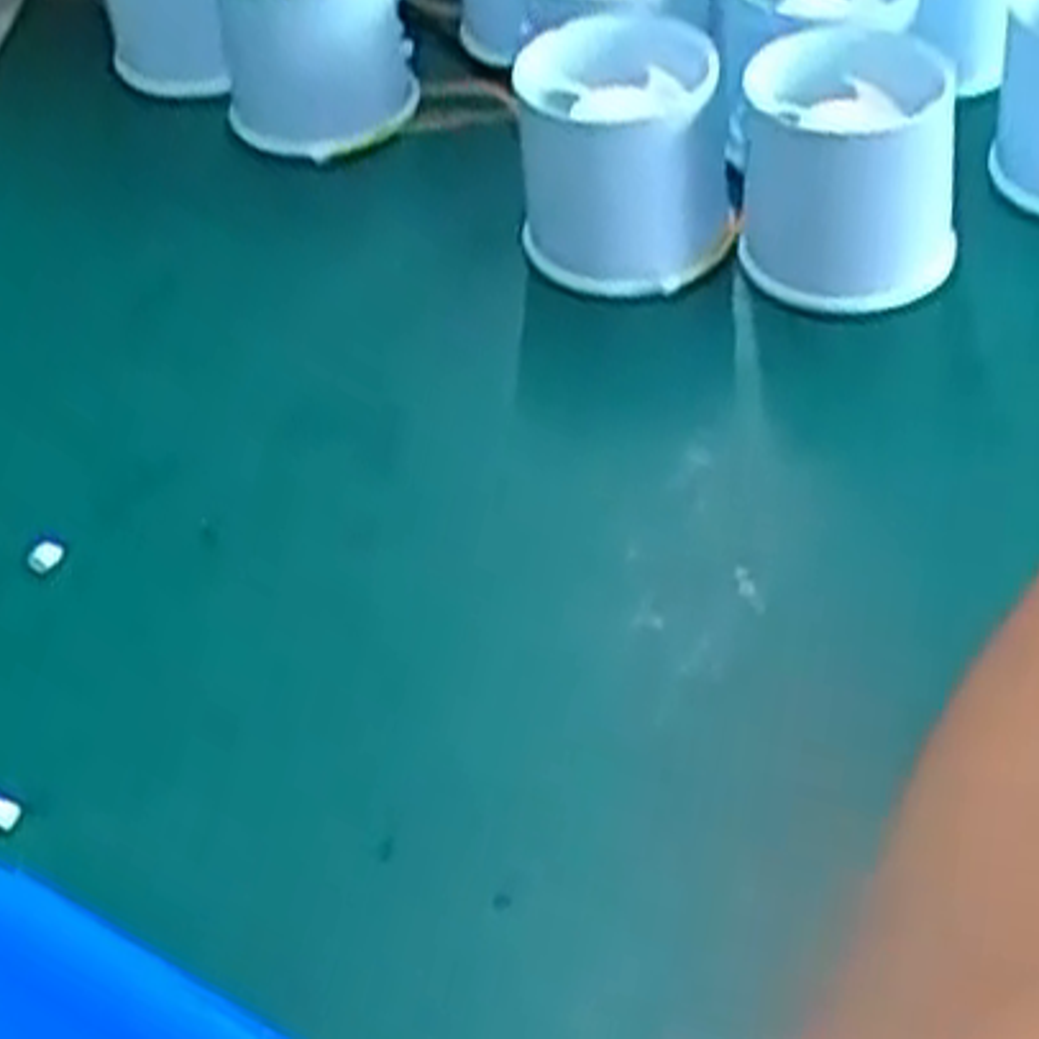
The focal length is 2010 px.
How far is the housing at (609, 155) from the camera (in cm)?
54.1
